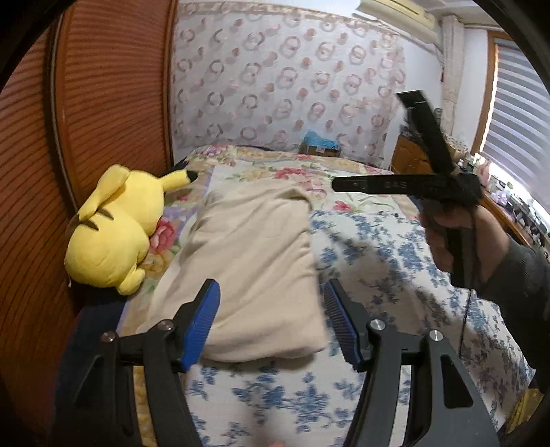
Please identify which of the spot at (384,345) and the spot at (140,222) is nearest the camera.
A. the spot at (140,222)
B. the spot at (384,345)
B
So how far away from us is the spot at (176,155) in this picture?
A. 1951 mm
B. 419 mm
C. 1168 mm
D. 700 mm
A
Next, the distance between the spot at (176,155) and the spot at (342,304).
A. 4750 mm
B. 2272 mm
B
